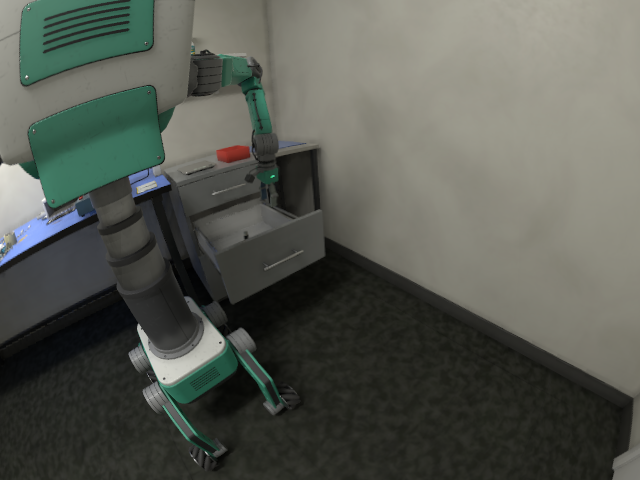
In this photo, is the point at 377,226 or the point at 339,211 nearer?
the point at 377,226

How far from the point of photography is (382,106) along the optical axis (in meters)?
1.023

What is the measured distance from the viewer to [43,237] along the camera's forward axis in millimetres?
502

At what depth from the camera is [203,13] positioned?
1.021 metres

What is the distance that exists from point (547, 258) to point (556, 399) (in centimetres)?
64.3

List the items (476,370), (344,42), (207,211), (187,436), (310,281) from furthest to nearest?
(207,211)
(310,281)
(344,42)
(476,370)
(187,436)

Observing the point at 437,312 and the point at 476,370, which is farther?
the point at 437,312

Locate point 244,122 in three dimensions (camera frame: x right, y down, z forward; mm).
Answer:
(-516, -802, 1553)

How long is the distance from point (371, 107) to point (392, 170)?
32.0 cm

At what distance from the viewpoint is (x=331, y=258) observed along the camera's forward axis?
5.473 ft

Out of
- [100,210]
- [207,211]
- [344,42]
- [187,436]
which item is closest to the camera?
[100,210]

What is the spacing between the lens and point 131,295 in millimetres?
468

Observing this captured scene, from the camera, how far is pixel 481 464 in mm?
495

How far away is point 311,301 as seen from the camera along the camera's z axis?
4.355 ft

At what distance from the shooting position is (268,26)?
132.2 centimetres

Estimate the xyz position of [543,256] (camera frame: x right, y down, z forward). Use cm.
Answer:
(84.4, 6.2, 69.5)

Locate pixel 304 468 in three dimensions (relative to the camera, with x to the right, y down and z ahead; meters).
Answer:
(-0.051, 0.754, 0.596)

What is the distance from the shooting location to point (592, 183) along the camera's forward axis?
0.465 meters

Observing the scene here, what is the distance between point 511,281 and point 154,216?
1.952 meters

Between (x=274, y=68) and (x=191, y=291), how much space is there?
5.009ft

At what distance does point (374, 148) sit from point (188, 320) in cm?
106.9

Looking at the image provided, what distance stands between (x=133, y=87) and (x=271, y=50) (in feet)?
5.018

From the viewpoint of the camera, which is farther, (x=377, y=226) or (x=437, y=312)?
(x=377, y=226)
